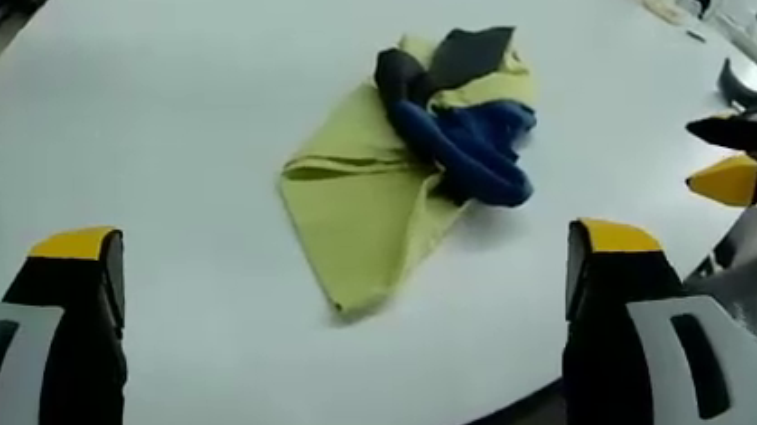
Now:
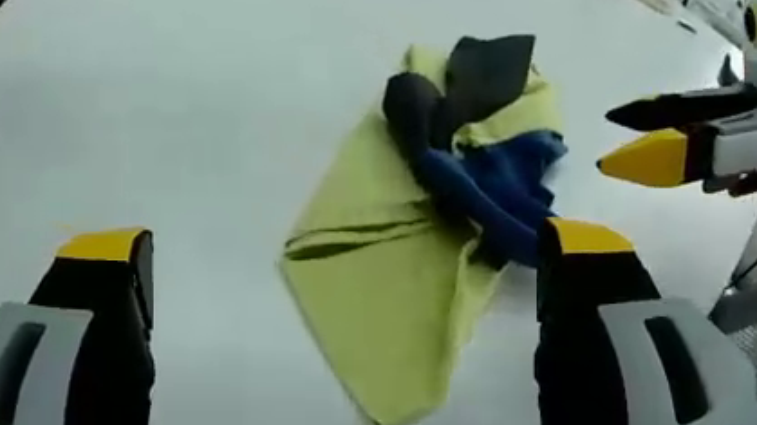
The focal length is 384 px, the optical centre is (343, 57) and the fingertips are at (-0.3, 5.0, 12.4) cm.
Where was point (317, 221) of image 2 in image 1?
[313, 151]
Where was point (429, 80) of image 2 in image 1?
[415, 58]
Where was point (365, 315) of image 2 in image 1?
[341, 224]
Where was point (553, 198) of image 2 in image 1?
[518, 156]
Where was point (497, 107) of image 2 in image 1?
[470, 79]
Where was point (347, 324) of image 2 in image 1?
[325, 229]
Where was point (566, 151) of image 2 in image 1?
[535, 123]
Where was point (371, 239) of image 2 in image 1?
[353, 170]
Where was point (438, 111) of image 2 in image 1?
[418, 80]
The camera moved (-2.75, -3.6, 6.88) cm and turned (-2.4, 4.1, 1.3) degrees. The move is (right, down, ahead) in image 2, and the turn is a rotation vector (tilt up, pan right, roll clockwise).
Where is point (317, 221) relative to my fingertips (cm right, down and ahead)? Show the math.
Match in image 1: (313, 151)
Lens distortion: too large to triangulate
Depth ~ 21.4 cm
Right of the camera ~ -1.5 cm
Down from the camera ~ 9.7 cm
From the fingertips = (right, down, depth) - fingertips = (-1.5, 9.7, 21.4) - (-0.3, 5.0, 12.4) = (-1.2, 4.7, 9.0) cm
Between the fingers? no
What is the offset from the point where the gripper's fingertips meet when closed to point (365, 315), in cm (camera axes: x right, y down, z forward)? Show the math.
Match in image 1: (341, 224)
Lens distortion: too large to triangulate
Depth ~ 16.8 cm
Right of the camera ~ 1.2 cm
Down from the camera ~ 13.5 cm
From the fingertips = (right, down, depth) - fingertips = (1.2, 13.5, 16.8) - (-0.3, 5.0, 12.4) = (1.5, 8.5, 4.4) cm
Between the fingers? no
